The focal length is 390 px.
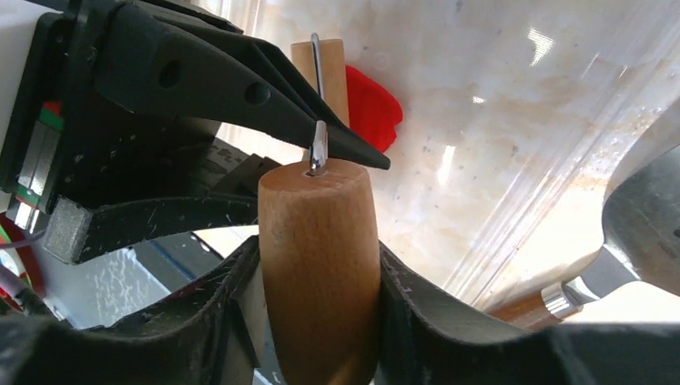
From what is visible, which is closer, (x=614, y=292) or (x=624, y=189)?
(x=624, y=189)

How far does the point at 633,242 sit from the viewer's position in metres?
0.203

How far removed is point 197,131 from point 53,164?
0.069 meters

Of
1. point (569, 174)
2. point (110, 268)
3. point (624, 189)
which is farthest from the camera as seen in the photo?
point (110, 268)

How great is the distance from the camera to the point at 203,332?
63 millimetres

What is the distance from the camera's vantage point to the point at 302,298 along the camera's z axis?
10.0cm

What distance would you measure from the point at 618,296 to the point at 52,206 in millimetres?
267

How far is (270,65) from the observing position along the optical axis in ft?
0.509

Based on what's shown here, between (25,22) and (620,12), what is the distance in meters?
0.221

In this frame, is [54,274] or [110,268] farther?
[54,274]

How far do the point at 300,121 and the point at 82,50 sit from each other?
0.227 feet

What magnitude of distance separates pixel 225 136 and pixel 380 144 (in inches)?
6.30

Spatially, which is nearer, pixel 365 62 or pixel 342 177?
pixel 342 177

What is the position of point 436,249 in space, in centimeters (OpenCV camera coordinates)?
(6.6, 3.9, 27.5)

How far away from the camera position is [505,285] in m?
0.257

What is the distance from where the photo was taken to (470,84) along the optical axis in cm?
22.3

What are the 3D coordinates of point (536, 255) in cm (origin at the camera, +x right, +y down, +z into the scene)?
(11.7, 3.7, 23.9)

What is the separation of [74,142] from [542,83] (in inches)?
8.16

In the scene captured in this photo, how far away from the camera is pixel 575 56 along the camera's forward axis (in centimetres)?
19.3

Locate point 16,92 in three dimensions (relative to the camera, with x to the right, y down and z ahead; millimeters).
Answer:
(-78, -24, 91)

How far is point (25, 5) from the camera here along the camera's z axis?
0.287 ft

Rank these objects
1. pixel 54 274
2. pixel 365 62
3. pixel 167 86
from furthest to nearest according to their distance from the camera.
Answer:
pixel 54 274
pixel 365 62
pixel 167 86

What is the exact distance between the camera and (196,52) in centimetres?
9.8
